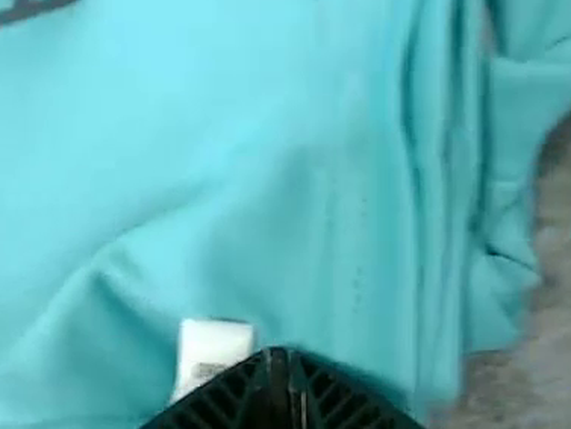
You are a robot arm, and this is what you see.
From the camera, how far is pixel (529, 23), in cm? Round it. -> 13 cm
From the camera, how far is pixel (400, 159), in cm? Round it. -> 13 cm
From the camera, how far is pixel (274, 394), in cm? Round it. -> 12 cm
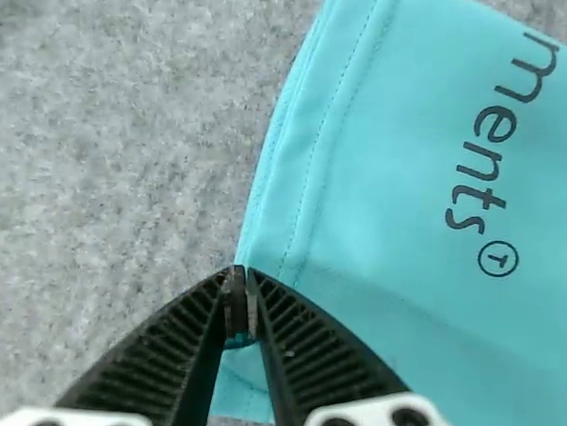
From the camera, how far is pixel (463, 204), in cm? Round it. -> 14 cm
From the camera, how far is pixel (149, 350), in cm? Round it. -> 9 cm
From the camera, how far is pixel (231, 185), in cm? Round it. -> 15 cm
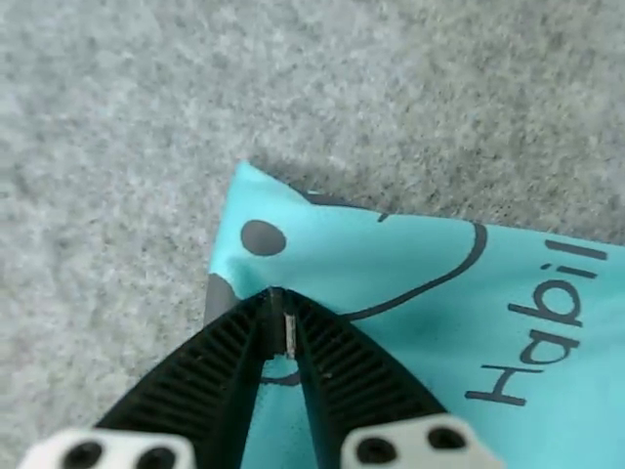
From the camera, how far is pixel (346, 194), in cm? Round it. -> 12 cm
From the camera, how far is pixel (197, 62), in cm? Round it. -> 11 cm
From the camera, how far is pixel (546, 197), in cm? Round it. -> 13 cm
